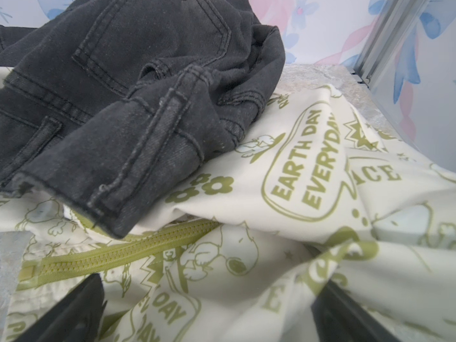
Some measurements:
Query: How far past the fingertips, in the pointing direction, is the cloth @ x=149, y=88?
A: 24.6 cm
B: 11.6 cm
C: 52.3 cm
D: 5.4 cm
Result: D
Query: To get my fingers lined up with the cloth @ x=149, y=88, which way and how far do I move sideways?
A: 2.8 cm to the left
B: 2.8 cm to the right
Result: A
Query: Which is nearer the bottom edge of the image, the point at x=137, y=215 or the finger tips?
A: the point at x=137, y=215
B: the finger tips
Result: B
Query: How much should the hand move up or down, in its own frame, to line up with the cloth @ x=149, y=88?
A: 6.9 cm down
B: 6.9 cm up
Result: B
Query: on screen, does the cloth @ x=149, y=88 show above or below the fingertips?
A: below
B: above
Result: B
